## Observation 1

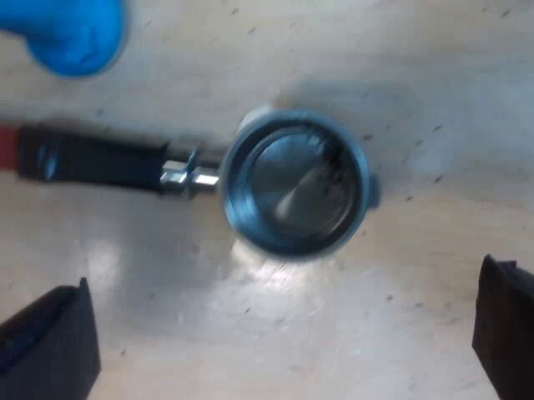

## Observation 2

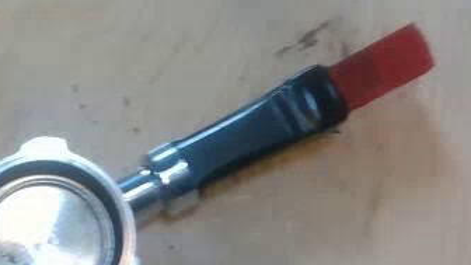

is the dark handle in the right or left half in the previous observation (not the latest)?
Left

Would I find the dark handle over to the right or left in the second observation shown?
Right

